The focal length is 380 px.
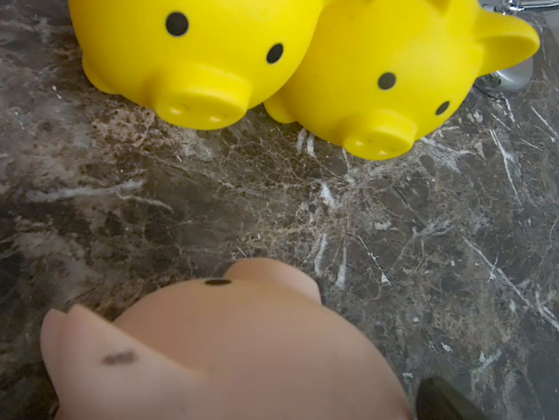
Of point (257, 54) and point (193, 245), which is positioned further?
point (193, 245)

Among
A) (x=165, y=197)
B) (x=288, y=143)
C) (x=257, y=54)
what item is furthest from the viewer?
(x=288, y=143)

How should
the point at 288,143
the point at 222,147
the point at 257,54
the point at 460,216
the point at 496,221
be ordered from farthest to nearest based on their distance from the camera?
the point at 496,221 > the point at 460,216 > the point at 288,143 > the point at 222,147 > the point at 257,54

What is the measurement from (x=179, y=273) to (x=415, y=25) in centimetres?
14.0

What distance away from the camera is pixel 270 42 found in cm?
12.8

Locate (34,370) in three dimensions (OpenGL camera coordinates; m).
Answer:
(-0.087, -0.053, -0.129)

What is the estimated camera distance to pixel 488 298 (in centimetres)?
30.6

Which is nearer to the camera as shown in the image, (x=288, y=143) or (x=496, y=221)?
(x=288, y=143)

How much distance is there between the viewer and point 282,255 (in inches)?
8.13

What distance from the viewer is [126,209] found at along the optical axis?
0.162 metres

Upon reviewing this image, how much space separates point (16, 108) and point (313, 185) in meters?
0.159

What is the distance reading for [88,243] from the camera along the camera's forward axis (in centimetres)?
14.9

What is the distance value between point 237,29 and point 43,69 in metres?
0.098

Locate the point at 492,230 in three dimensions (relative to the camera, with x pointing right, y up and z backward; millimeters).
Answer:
(169, -14, -338)

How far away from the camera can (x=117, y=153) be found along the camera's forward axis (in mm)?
166

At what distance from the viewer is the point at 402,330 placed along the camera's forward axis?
24.4 cm

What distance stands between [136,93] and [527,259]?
34.8 centimetres

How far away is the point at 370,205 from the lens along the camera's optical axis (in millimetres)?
259

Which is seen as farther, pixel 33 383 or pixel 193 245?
pixel 193 245

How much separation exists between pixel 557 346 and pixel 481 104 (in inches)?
7.99

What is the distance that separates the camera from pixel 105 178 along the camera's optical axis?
0.160 meters

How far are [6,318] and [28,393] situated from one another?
0.200ft

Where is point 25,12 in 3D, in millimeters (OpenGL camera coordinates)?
(-116, 84, -156)
